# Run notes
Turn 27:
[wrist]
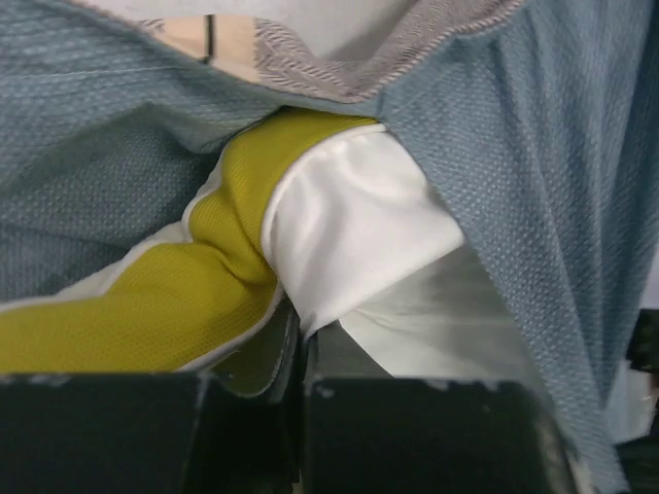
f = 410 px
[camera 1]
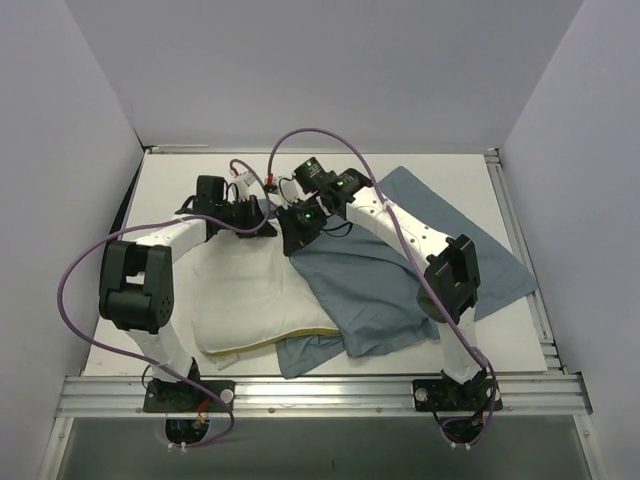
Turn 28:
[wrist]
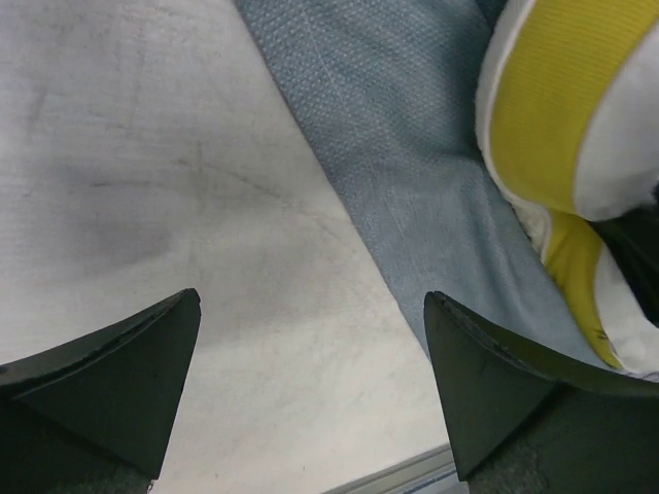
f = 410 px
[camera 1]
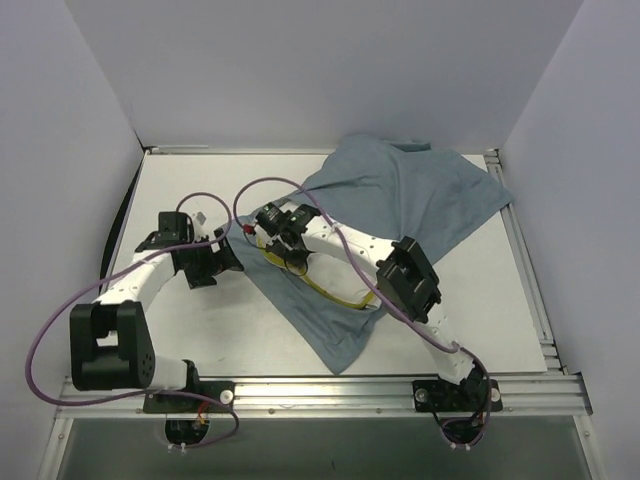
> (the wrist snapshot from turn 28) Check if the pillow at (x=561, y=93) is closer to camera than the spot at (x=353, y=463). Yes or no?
yes
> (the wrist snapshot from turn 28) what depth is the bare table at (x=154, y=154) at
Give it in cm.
~15.5 cm
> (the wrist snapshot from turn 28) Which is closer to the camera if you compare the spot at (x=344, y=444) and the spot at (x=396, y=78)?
the spot at (x=396, y=78)
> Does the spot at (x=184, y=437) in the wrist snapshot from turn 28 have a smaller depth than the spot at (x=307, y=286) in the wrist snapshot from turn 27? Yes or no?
no
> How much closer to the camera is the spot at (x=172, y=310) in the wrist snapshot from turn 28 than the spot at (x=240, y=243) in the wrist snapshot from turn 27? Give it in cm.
2.8 cm
